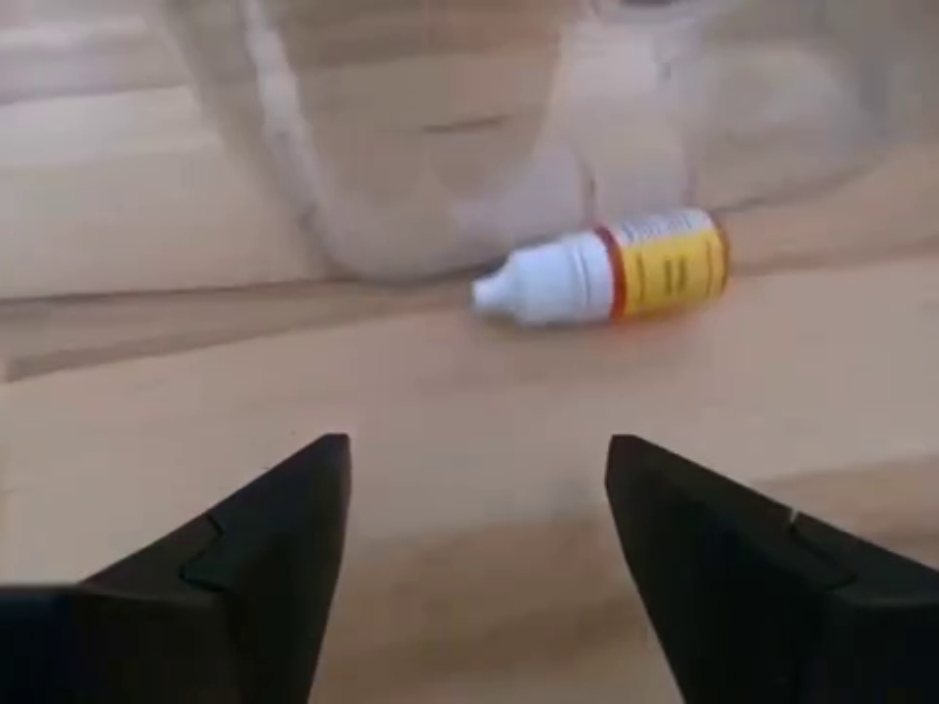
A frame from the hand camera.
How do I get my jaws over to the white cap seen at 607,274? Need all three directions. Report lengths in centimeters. Approximately 2.3 centimeters right, 3.0 centimeters up and 1.9 centimeters forward.
